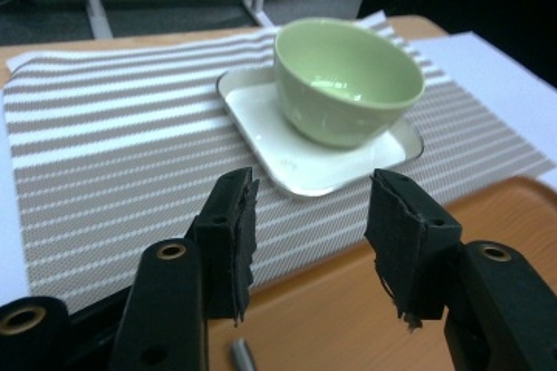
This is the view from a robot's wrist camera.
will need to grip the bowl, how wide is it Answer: 11.6 cm
